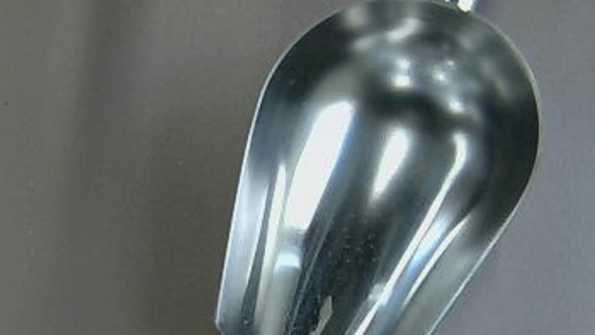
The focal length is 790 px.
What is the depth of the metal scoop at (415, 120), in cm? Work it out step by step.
True size ≈ 9.6 cm
Endpoints: (265, 83), (537, 151)
Size in the image = √((537 - 265)² + (151 - 83)²) = 280 px
Depth = focal length · true size / size in the image = 790 · 9.6 / 280 = 27.1 cm
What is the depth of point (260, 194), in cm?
28.9
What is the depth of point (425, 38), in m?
0.277
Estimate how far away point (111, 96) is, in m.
0.324
